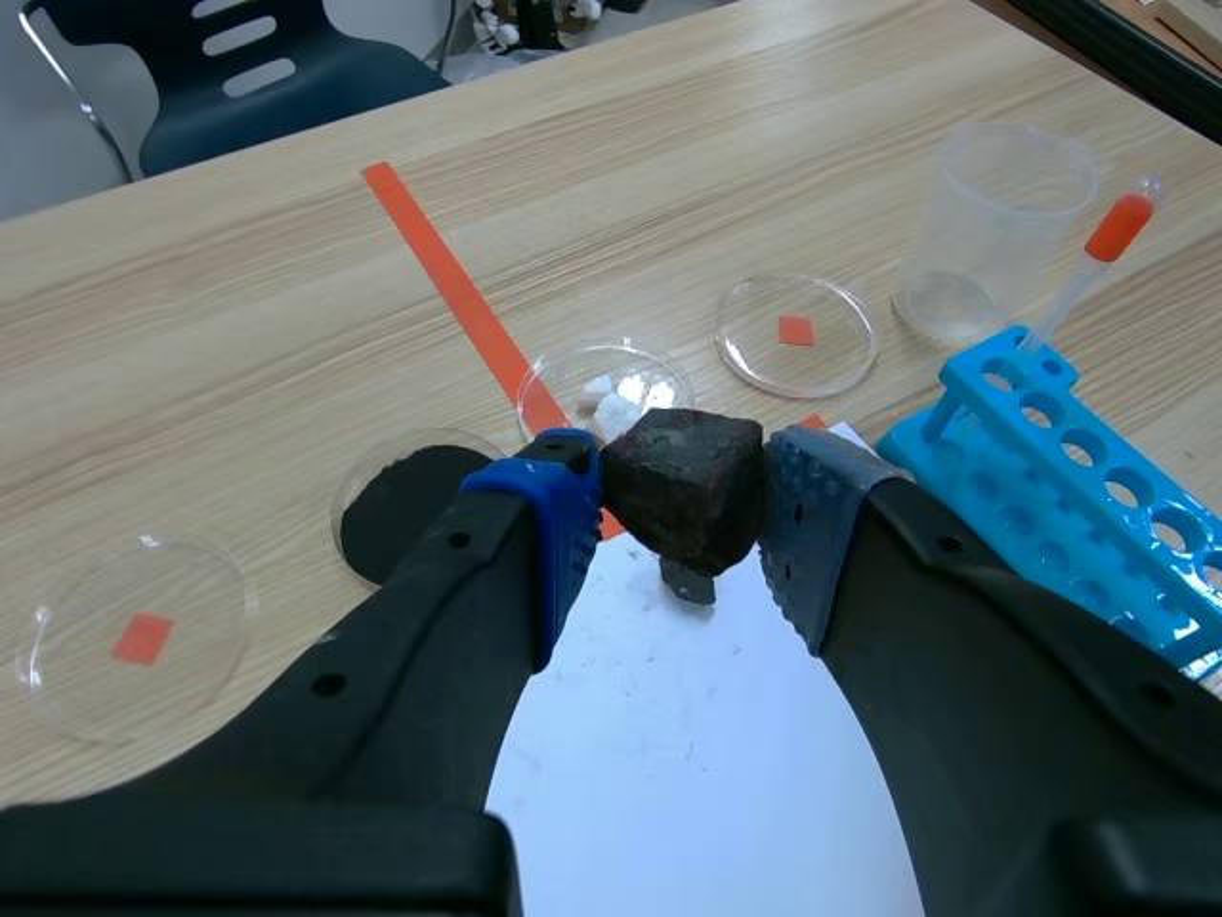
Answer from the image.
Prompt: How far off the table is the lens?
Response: Roughly 0.312 m

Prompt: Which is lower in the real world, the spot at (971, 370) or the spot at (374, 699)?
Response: The spot at (971, 370)

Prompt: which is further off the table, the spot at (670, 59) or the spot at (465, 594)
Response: The spot at (465, 594)

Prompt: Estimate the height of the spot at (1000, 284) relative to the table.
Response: Roughly 0.047 m

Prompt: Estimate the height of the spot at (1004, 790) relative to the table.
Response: Roughly 0.224 m

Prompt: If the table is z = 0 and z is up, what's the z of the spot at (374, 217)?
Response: Roughly 0.000 m

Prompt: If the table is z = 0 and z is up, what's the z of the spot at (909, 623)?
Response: Roughly 0.215 m

